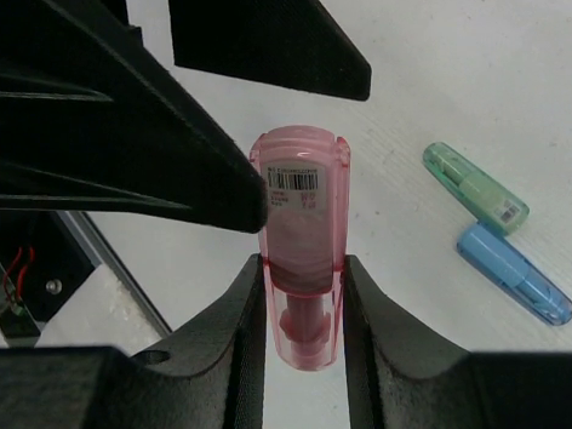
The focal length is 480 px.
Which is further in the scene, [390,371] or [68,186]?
[68,186]

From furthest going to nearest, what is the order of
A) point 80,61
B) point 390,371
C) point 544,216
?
point 544,216, point 80,61, point 390,371

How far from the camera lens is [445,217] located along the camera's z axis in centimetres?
34.0

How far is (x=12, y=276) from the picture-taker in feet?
1.479

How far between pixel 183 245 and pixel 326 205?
304mm

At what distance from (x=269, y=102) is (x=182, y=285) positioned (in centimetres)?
17.1

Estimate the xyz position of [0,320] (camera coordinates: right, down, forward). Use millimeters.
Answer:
(-267, 99, 460)

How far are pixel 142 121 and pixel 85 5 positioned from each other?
0.85 inches

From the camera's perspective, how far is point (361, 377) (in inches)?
3.34

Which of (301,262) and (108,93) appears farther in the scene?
(301,262)

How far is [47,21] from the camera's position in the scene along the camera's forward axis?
78 mm

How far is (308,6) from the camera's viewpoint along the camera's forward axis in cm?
15.3

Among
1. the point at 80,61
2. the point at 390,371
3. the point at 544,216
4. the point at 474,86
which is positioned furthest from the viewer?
the point at 474,86

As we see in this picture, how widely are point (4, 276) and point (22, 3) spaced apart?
0.457 meters

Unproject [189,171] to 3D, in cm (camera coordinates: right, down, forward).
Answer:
(-1.9, -0.8, 9.3)

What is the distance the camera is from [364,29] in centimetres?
39.1

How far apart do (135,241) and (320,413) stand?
0.707ft

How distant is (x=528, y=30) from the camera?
0.343 meters

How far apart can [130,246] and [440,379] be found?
1.361 ft

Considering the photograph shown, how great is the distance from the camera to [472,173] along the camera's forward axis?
328mm

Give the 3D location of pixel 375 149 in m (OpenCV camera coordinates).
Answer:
(0.070, -0.051, 0.368)

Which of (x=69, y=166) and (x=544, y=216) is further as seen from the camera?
(x=544, y=216)

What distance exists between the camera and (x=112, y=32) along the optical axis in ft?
0.275
